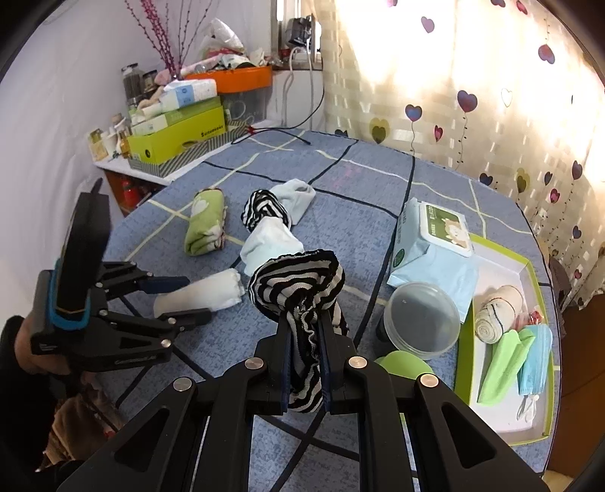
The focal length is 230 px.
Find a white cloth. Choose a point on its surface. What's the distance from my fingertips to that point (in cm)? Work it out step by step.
Where the fingertips would meet: at (303, 321), depth: about 12.9 cm
White cloth: at (272, 240), depth: about 23.9 cm
Ahead = object depth - fingertip depth = 23.9 - 12.9 = 11.0 cm
Right of the fingertips: about -3.2 cm
Down from the fingertips: about -5.4 cm
Straight-line distance = sqrt(ahead^2 + right^2 + down^2) = sqrt(11.0^2 + (-3.2)^2 + (-5.4)^2) = 12.7 cm
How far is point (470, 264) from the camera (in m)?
0.194
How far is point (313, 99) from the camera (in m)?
0.647
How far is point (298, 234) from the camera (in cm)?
31.2
